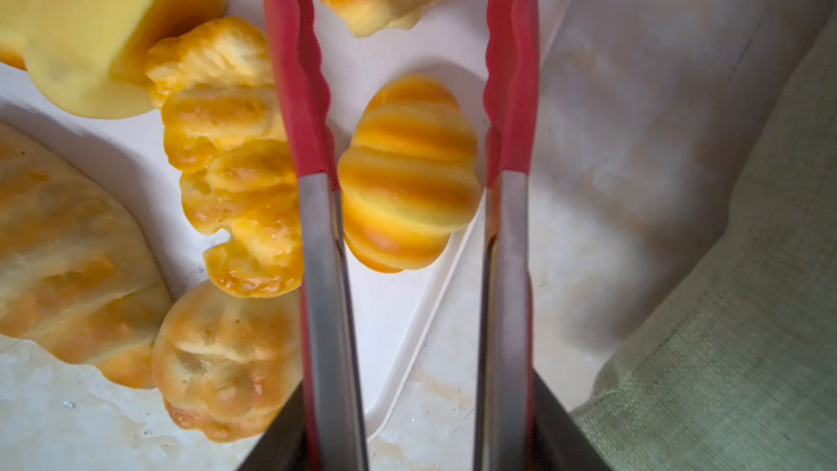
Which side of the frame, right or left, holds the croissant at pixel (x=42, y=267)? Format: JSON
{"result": "left"}
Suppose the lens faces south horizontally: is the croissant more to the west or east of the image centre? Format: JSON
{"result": "east"}
